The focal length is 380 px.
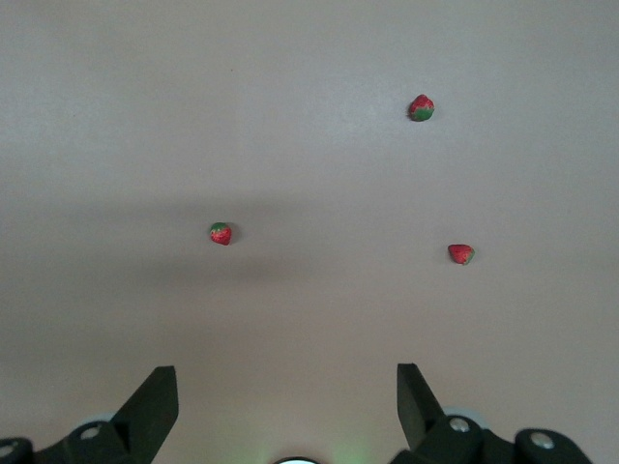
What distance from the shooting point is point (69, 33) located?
0.528m

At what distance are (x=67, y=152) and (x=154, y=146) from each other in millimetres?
135

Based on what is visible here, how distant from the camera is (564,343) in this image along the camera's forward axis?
64.0 centimetres

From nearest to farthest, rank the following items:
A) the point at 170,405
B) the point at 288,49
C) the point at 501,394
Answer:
the point at 170,405, the point at 288,49, the point at 501,394

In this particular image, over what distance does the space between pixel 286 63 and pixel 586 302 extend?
2.033 ft

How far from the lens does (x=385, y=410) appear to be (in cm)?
67.4

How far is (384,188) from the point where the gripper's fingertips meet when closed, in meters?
0.452

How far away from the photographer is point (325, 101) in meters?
0.549

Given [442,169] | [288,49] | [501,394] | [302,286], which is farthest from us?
[501,394]

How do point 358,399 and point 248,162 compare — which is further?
point 358,399

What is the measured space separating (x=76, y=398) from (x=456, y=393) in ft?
2.245

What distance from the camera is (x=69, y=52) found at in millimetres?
534

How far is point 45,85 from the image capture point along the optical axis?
544 millimetres

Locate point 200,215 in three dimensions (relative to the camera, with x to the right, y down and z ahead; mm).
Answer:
(-176, -29, 591)

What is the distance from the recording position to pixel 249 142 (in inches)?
22.19

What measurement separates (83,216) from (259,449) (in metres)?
0.519

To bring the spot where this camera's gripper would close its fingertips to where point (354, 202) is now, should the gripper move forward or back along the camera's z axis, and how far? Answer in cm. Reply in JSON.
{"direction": "forward", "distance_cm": 42.0}

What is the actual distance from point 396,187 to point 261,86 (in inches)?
9.87

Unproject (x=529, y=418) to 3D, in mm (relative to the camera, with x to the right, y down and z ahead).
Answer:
(397, 337, 677)

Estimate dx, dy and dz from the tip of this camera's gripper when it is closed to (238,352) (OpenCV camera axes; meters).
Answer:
(-0.117, 0.146, 0.484)

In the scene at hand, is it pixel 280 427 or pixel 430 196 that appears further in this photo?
pixel 280 427

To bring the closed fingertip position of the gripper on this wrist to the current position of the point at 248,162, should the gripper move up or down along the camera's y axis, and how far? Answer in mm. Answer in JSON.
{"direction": "up", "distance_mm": 168}

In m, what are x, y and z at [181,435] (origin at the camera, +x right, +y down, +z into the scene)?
(-0.243, 0.376, 0.690)

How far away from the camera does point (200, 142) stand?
564 millimetres

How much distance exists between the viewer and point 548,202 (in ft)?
1.911

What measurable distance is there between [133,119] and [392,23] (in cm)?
40.1

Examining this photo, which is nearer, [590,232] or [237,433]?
[590,232]
